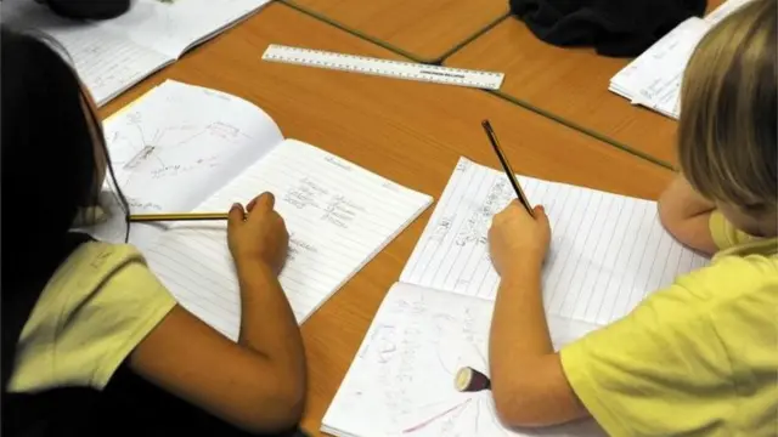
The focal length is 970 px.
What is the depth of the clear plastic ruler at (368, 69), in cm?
125.9
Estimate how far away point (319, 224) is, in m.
1.02
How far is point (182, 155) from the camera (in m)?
1.14
